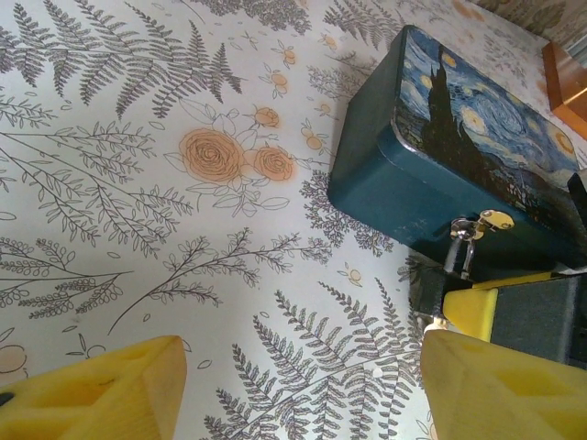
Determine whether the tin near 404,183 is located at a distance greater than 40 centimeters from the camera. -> no
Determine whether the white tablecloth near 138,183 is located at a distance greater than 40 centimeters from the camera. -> no
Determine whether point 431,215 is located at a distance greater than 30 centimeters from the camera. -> no
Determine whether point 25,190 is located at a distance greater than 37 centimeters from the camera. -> no
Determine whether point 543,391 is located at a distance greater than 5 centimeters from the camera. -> yes
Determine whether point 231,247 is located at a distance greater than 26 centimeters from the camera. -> no
